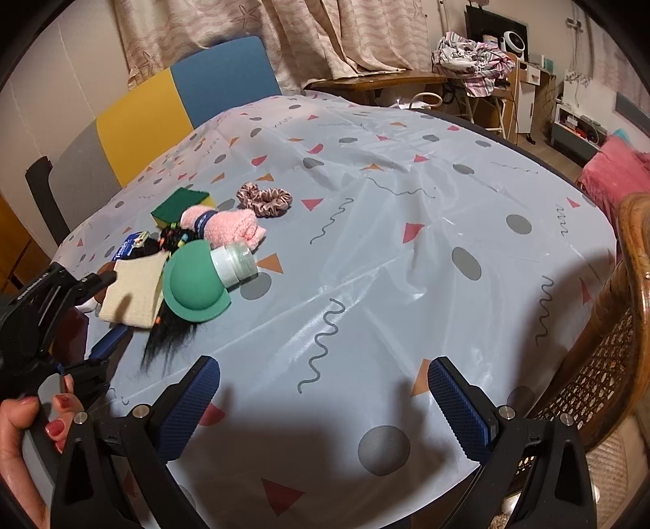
- Where along the depth axis is the spot at x=195, y=289, counting from the camera?
- 18.8 cm
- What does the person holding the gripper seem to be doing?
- They seem to be using the gripper to handle or sort a pile of small household items on a table.
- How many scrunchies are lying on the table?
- There is one scrunchie on the table.
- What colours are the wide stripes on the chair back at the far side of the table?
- Blue, yellow and grey
- what is distance of the tablecloth at x=406, y=244 to the camera
- 20.8 cm
- how far is the pink scrunchie at x=264, y=197 from point x=388, y=198 in real life
- 14.6 cm
- Between point x=419, y=386 and the pink towel at x=228, y=228, which is nearer the lens?
- point x=419, y=386
